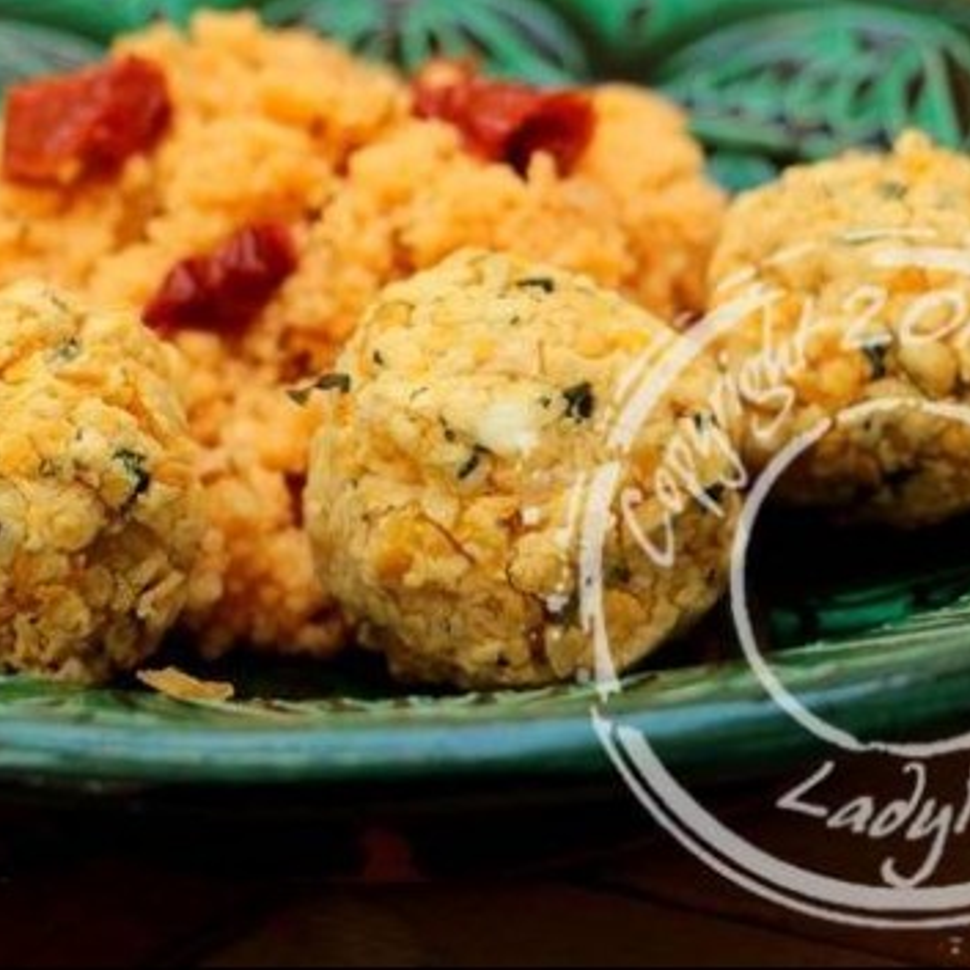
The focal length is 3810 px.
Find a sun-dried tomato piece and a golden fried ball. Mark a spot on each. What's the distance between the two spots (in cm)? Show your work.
Sun-dried tomato piece: pixel (83, 122), depth ≈ 53.3 cm
Golden fried ball: pixel (515, 476), depth ≈ 45.3 cm
Difference in the image plane ≈ 7.1 cm
Depth difference = 53.3 − 45.3 = 8.0 cm
Distance = √(difference in the image plane² + depth difference²) = √(7.1² + 8.0²) = 10.7 cm
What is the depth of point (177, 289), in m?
0.51
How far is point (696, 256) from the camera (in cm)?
53.0
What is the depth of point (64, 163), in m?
0.53
